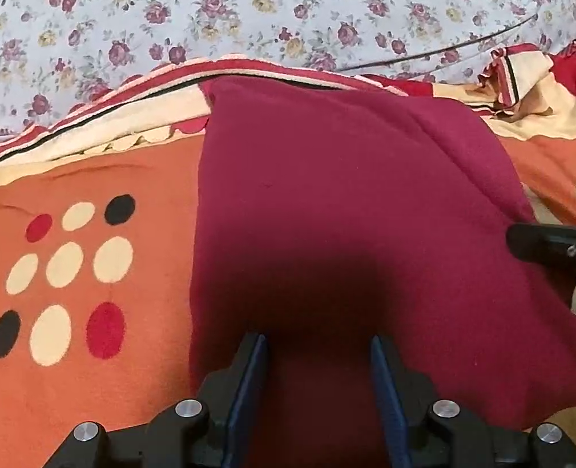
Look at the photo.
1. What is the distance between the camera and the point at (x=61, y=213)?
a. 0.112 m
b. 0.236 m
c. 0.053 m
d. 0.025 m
b. 0.236 m
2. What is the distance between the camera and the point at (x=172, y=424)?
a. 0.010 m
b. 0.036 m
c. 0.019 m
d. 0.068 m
d. 0.068 m
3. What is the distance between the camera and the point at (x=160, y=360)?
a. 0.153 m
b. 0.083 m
a. 0.153 m
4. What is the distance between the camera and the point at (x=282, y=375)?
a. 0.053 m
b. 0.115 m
b. 0.115 m
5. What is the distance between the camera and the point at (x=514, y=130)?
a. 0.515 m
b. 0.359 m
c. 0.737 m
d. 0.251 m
b. 0.359 m
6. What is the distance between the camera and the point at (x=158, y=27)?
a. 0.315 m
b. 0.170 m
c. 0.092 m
a. 0.315 m
